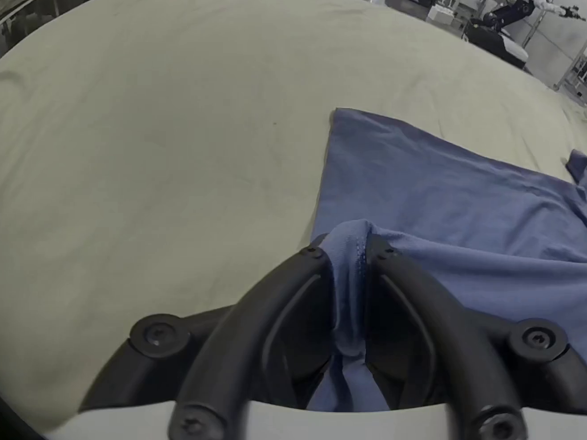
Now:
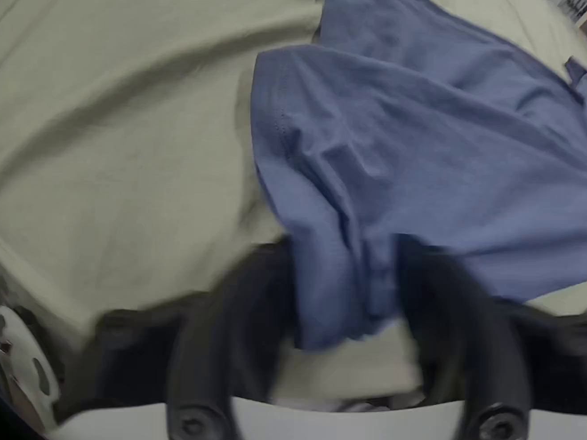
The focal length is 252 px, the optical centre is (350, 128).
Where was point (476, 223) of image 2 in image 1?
out of view
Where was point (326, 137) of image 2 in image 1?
out of view
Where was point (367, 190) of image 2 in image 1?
out of view
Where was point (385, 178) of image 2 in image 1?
out of view
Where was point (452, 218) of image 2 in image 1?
out of view
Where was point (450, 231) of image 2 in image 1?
out of view
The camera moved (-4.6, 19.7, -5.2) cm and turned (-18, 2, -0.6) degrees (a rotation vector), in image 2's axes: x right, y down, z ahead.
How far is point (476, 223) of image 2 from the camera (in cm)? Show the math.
Match in image 1: out of view, so can't triangulate
Estimated depth ≈ 14.3 cm
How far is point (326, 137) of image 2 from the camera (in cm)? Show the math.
Match in image 1: out of view, so can't triangulate
Estimated depth ≈ 13.2 cm
